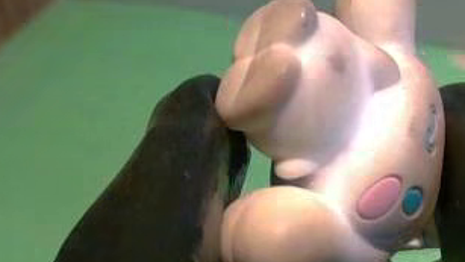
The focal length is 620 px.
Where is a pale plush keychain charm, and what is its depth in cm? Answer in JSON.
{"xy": [332, 132], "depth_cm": 7.6}
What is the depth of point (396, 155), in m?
0.07
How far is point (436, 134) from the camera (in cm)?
8.0
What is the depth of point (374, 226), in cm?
7.4
